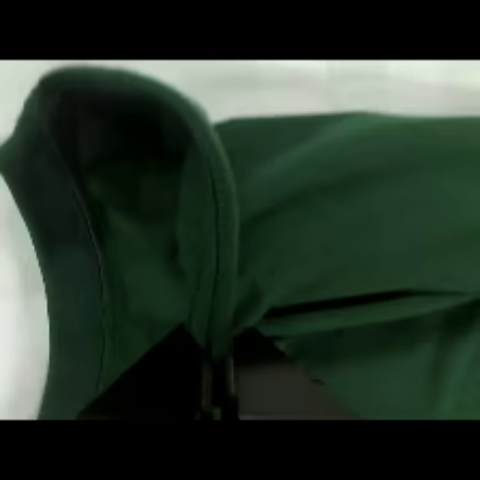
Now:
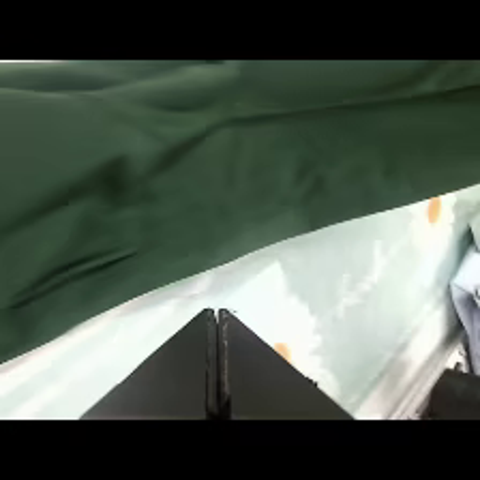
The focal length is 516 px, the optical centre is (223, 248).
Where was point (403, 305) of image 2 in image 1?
out of view
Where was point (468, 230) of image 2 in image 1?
out of view
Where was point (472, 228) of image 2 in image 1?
out of view
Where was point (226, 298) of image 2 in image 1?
out of view
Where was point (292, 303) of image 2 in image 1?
out of view
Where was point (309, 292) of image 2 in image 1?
out of view
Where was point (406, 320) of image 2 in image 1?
out of view
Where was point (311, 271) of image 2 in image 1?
out of view
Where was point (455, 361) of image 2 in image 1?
out of view
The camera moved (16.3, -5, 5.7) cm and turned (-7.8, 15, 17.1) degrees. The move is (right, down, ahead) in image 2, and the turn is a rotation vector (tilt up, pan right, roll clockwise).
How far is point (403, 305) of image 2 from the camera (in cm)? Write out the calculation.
Same point in image 1: out of view, so can't triangulate
Depth by eye ≈ 58.6 cm
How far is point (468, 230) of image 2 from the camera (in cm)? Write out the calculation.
Same point in image 1: out of view, so can't triangulate
Depth by eye ≈ 68.8 cm
